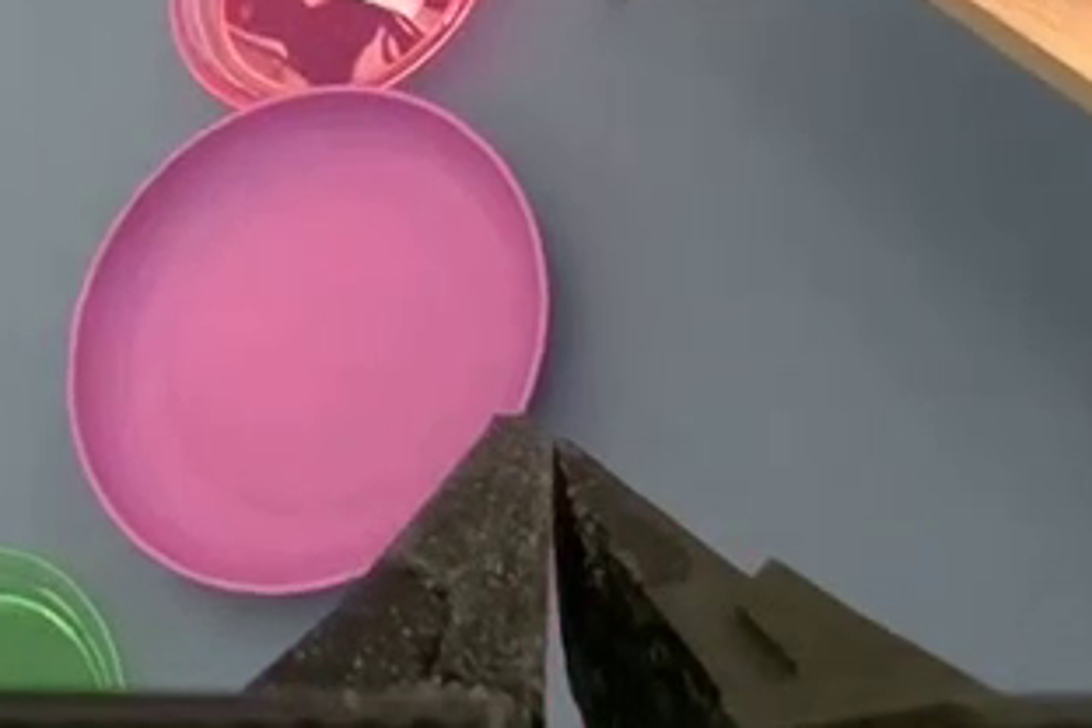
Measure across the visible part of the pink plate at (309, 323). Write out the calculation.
Real size ~ 19.5 cm
Edge pixels: (116, 518), (481, 145)
Apparent size = sqrt((481 - 116)**2 + (518 - 145)**2) = 522 px
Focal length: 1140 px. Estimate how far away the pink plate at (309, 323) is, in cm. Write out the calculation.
Distance from the camera = focal length * real size / apparent size = 1140 * 19.5 / 522 = 42.6 cm
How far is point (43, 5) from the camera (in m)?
0.567
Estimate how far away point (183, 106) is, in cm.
51.1
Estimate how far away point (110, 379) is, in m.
0.454
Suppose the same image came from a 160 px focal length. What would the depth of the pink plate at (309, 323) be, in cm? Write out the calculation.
Distance from the camera = focal length * real size / apparent size = 160 * 19.5 / 522 = 6.0 cm
